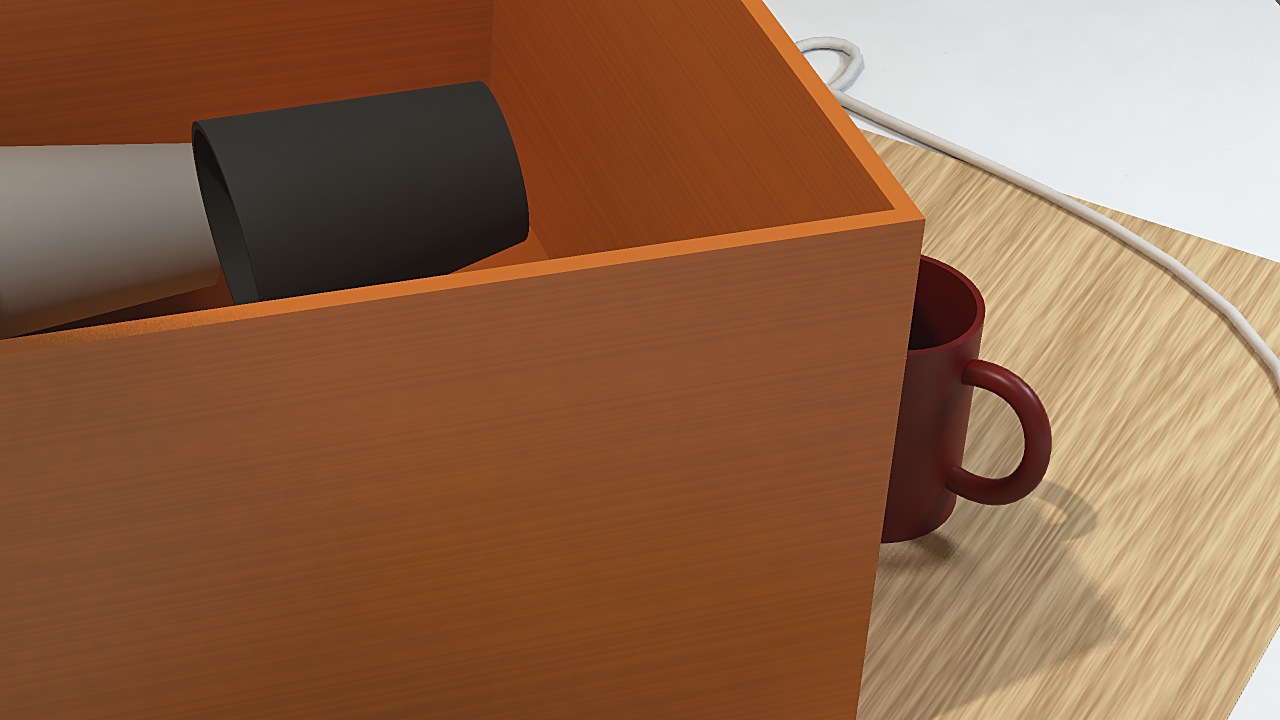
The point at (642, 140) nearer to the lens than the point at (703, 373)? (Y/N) N
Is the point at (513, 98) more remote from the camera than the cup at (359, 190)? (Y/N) Y
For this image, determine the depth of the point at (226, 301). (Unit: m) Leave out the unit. 1.307
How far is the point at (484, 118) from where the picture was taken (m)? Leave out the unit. 1.153
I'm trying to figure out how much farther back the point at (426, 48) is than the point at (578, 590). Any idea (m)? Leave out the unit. 0.338
